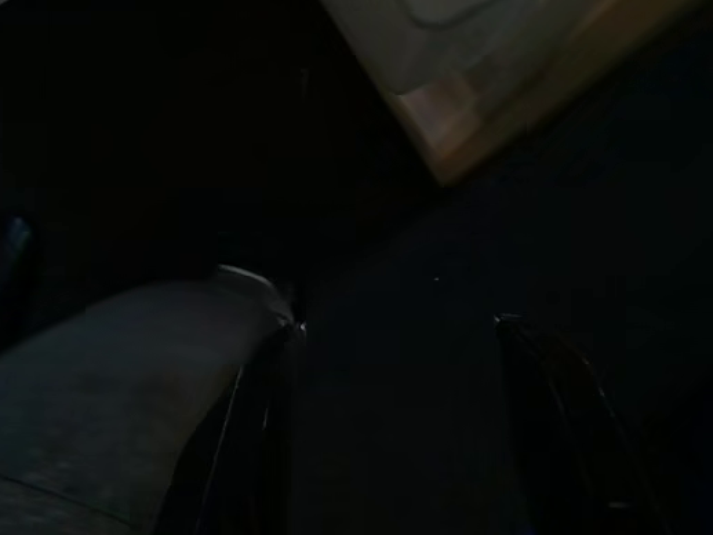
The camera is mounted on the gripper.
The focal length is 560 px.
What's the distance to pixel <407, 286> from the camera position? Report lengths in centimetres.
Estimated at 68.4 cm.
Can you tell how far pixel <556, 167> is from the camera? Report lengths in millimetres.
683 mm, roughly.
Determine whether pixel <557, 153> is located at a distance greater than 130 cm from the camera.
nope
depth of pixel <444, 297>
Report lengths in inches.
Close to 27.0 in.
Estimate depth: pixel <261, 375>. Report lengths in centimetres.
Roughly 8.9 cm from the viewpoint.
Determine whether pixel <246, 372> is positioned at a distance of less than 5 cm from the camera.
nope
